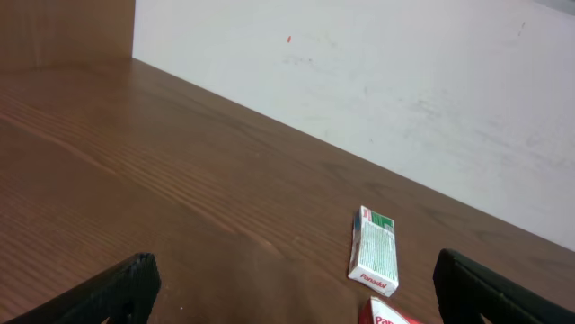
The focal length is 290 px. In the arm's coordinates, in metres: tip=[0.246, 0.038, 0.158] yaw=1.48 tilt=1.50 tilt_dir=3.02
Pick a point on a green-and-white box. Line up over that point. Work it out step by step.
Green-and-white box: at (374, 259)
Spot straight below the gripper: below the picture
Error right in the picture ≈ 0.150 m
Error up in the picture ≈ 0.160 m
Picture right, in the arm's axes = (cos(yaw), sin(yaw)) = (cos(1.48), sin(1.48)) = (0.091, 0.996)
Picture up, in the arm's axes = (-sin(yaw), cos(yaw)) = (-0.996, 0.091)
Move = error right · picture right + error up · picture up = 0.150 · (0.091, 0.996) + 0.160 · (-0.996, 0.091) = (-0.146, 0.164) m
Target = tip + move = (0.246, 0.038) + (-0.146, 0.164) = (0.100, 0.202) m
Distance to move = √((-0.146)² + 0.164²) = 0.220 m
Lined up already (within 0.02 m)? 0.220 ≥ 0.02, so no
